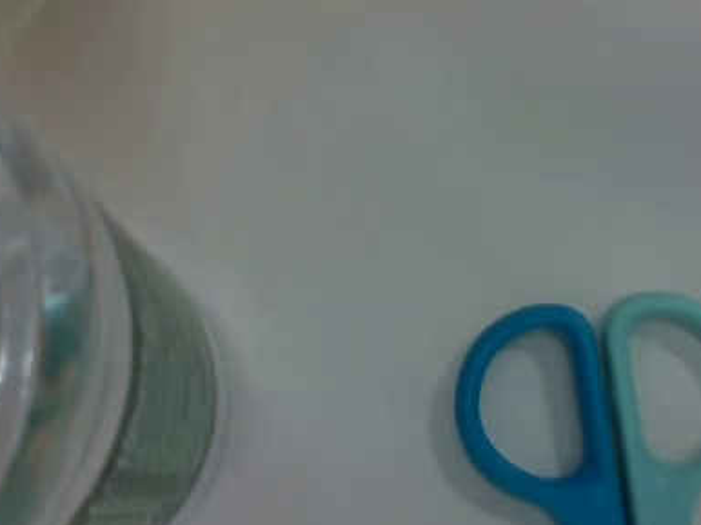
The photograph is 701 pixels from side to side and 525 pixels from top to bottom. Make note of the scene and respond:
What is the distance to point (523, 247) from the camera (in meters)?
0.203

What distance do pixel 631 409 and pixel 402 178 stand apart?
2.34 inches

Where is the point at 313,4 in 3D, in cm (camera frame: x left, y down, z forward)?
(0.7, -4.9, 21.5)

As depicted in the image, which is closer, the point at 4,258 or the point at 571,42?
the point at 4,258

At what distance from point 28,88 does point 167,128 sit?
27 millimetres

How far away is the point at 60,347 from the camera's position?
104 mm

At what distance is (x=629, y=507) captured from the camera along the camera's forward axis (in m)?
0.189

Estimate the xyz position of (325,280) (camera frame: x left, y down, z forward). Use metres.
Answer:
(0.005, 0.003, 0.204)

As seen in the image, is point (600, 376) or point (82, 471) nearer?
point (82, 471)

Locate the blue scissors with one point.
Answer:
(616, 455)

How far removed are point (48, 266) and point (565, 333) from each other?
115 millimetres

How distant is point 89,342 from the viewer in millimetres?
110

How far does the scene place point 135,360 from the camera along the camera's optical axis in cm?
12.4

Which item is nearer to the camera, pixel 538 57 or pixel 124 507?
pixel 124 507

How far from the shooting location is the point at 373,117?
8.25 inches

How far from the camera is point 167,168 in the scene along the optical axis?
0.210m

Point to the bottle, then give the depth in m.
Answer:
(4, 416), 0.096 m

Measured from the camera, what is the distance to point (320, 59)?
212mm

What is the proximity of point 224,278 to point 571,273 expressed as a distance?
0.064 metres
